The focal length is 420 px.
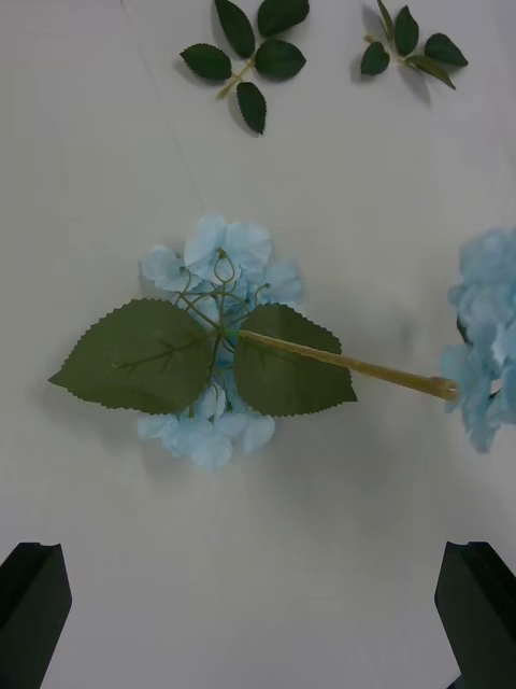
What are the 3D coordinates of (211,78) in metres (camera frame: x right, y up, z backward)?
(-0.039, 0.232, -0.363)

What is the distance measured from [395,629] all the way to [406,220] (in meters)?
0.41

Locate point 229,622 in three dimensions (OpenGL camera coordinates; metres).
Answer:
(-0.022, -0.234, -0.352)

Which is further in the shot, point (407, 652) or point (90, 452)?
point (407, 652)

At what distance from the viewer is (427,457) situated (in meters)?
0.44

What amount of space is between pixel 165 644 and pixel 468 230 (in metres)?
0.50

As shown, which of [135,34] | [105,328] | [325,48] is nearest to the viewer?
[105,328]

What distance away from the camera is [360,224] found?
42.0 cm

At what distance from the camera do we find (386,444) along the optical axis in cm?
41.8

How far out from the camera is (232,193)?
372mm

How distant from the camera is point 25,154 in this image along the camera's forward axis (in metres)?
0.31

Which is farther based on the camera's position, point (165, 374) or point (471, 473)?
point (471, 473)

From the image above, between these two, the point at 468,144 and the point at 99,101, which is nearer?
the point at 99,101

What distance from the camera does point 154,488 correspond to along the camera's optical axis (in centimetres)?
33.6

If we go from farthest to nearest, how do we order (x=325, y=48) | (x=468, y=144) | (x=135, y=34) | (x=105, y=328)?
(x=468, y=144) → (x=325, y=48) → (x=135, y=34) → (x=105, y=328)

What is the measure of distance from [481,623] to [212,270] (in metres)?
0.27

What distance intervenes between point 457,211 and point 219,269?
308 mm

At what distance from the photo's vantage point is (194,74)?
365mm

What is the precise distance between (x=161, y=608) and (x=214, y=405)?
0.17 meters

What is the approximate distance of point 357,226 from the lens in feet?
1.37

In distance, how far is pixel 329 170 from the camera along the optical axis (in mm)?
410

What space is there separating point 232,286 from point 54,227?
0.14 meters

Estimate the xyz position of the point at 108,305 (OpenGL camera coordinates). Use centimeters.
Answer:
(-11.6, 3.1, -33.0)
